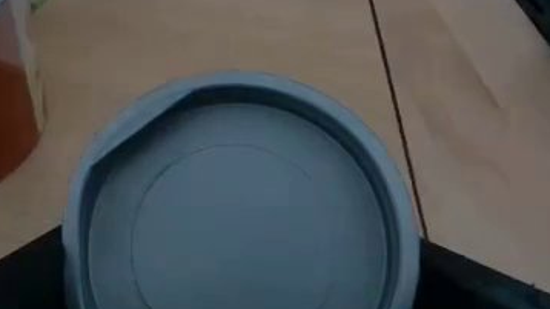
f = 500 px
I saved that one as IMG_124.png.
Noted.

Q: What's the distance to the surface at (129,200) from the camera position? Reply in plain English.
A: The camera is separated from the surface at (129,200) by 9.2 cm.
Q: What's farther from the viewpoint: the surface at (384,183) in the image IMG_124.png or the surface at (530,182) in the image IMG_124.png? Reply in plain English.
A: Given the surface at (384,183) in the image IMG_124.png and the surface at (530,182) in the image IMG_124.png, the farther one from the lens is the surface at (530,182) in the image IMG_124.png.
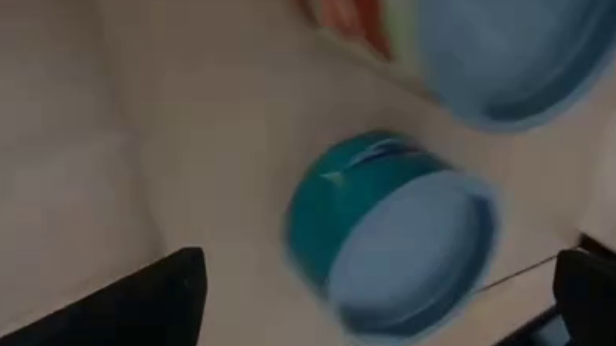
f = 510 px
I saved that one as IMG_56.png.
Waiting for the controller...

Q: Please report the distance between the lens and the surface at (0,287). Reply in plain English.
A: The surface at (0,287) lies at roughly 17.9 cm from the camera.
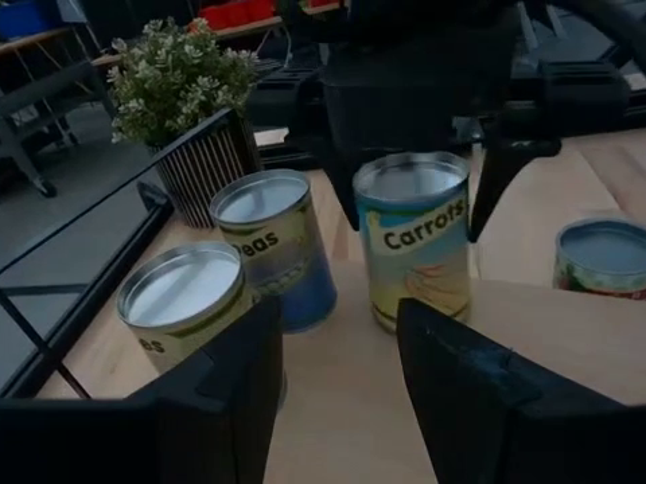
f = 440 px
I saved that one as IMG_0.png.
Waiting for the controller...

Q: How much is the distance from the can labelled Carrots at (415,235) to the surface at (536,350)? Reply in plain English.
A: Going straight from the can labelled Carrots at (415,235) to the surface at (536,350) covers 10.6 cm.
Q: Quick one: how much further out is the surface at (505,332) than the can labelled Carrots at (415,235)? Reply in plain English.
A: The range offset of the surface at (505,332) beyond the can labelled Carrots at (415,235) is 3.8 cm.
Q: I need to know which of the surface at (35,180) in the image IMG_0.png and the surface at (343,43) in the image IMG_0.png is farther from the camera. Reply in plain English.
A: Ranking the surface at (35,180) in the image IMG_0.png and the surface at (343,43) in the image IMG_0.png by depth, the farther comes out as the surface at (35,180) in the image IMG_0.png.
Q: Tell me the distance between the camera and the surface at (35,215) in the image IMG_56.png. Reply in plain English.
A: The scene depth at the surface at (35,215) in the image IMG_56.png is 17.2 cm.
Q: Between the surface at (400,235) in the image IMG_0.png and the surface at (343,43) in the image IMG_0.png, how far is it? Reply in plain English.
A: Straight-line distance, the surface at (343,43) in the image IMG_0.png to the surface at (400,235) in the image IMG_0.png: 10.9 cm.
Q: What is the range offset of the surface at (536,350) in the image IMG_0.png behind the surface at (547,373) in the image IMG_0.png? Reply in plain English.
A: How much farther the surface at (536,350) in the image IMG_0.png is than the surface at (547,373) in the image IMG_0.png from the camera: 19.7 cm.
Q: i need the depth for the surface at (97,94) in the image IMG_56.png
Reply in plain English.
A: As far as I can tell, the surface at (97,94) in the image IMG_56.png is 16.3 cm from the camera.
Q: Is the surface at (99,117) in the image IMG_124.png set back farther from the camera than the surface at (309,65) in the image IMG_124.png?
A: No
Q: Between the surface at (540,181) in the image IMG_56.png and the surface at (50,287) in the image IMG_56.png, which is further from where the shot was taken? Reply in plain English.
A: Looking at the surface at (50,287) in the image IMG_56.png and the surface at (540,181) in the image IMG_56.png, the one further back is the surface at (540,181) in the image IMG_56.png.
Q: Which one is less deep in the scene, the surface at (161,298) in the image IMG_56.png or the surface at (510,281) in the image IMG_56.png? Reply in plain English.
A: Between the surface at (161,298) in the image IMG_56.png and the surface at (510,281) in the image IMG_56.png, the one more in the foreground is the surface at (161,298) in the image IMG_56.png.
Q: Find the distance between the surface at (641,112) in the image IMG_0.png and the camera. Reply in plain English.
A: The camera sees the surface at (641,112) in the image IMG_0.png at a depth of 53.6 cm.
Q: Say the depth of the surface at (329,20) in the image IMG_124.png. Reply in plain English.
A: Seen from the camera, the surface at (329,20) in the image IMG_124.png lies at a depth of 20.6 cm.
